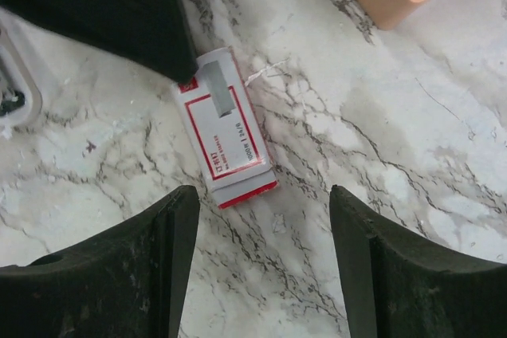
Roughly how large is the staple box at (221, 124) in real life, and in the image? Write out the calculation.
True size: about 7.8 cm
Endpoints: (197, 58), (248, 198)
Size in the image = sqrt((248 - 197)^2 + (198 - 58)^2) = 149 px
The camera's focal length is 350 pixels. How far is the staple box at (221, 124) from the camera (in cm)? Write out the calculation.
Distance = focal length * true size / size in the image = 350 * 7.8 / 149 = 18.3 cm
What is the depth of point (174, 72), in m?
0.16
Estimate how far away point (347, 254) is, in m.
0.11
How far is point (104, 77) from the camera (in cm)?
19.2
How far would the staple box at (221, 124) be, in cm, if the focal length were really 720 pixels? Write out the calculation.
Distance = focal length * true size / size in the image = 720 * 7.8 / 149 = 37.7 cm
